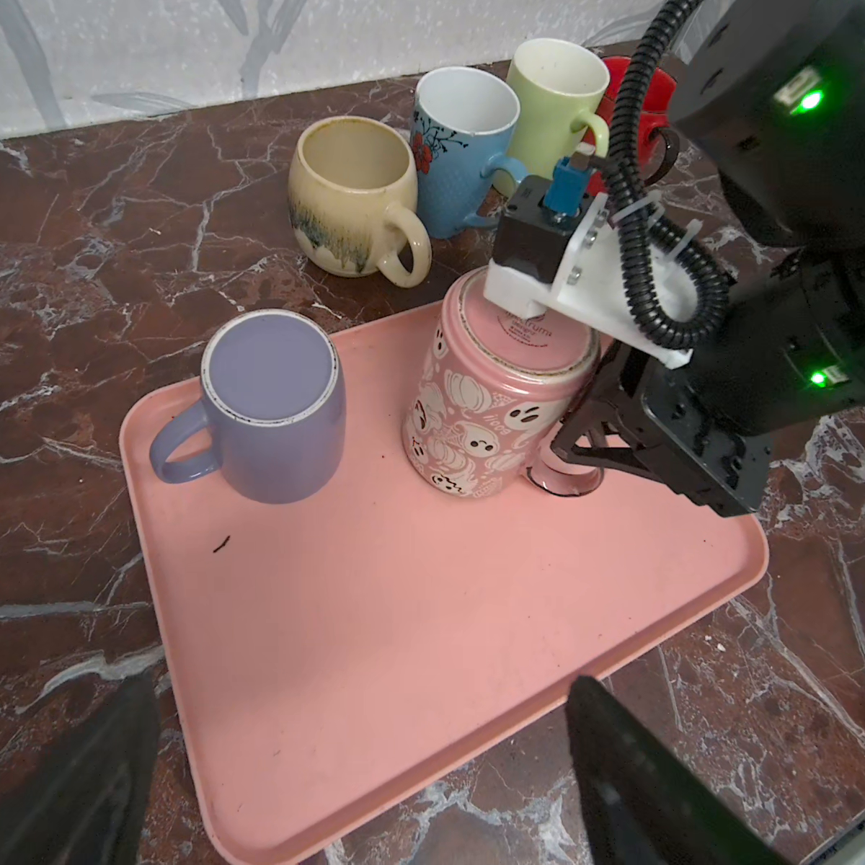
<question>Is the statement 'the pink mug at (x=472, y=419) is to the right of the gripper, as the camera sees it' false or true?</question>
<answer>true</answer>
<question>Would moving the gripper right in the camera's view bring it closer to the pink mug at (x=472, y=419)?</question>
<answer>yes</answer>
